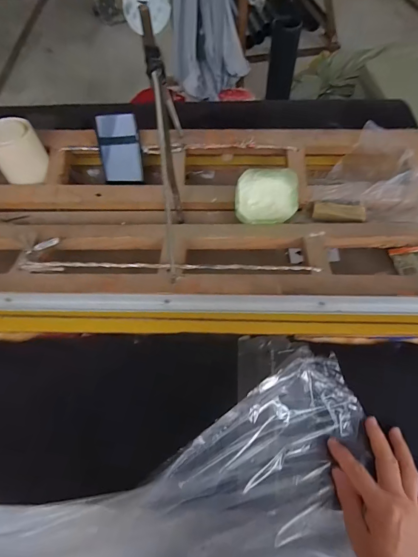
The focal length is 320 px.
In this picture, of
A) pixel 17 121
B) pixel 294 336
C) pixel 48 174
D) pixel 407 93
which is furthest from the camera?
pixel 407 93

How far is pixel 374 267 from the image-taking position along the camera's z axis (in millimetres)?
537

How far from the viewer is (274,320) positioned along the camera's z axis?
1.516ft

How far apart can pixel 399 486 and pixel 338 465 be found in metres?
0.06

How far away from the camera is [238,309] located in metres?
0.42

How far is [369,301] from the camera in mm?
419

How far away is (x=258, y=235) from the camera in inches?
21.16

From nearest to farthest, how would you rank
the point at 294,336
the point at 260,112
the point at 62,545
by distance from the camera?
1. the point at 62,545
2. the point at 294,336
3. the point at 260,112

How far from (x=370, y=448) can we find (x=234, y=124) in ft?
2.45

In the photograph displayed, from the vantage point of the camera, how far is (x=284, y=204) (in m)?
0.52

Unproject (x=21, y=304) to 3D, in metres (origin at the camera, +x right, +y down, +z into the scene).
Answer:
(-0.265, 0.038, 0.454)

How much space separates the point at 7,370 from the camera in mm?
473

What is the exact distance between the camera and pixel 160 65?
1.139ft

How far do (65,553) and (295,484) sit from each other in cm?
26.4

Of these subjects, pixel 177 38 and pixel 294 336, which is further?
pixel 177 38

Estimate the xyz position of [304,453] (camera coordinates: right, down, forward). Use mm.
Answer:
(116, 212, 376)

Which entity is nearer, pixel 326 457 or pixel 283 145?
pixel 326 457

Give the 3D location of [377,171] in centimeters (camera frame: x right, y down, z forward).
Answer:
(31.5, -19.8, 59.2)

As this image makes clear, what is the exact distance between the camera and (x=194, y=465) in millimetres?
359

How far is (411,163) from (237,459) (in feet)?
1.91

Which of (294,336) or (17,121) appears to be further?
(17,121)

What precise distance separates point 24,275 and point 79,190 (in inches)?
7.66

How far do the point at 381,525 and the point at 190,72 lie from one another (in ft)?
4.24
